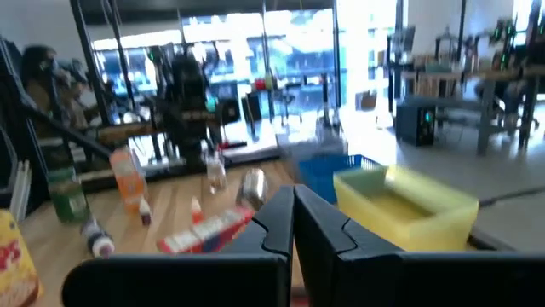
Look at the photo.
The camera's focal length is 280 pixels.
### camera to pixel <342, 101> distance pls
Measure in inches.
177.9 in.

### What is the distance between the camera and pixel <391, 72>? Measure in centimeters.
399.7 cm.

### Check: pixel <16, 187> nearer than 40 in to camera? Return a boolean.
True

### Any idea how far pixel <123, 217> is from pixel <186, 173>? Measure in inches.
8.7 in.

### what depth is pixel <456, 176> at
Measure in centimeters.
247.6 cm.

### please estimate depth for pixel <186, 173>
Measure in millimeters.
745 mm.

